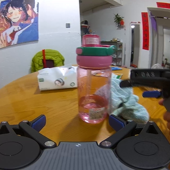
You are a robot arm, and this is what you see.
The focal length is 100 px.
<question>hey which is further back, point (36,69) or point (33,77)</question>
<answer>Point (36,69)</answer>
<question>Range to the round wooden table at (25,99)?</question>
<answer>0.31 m</answer>
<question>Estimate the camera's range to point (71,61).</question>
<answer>1.80 m</answer>
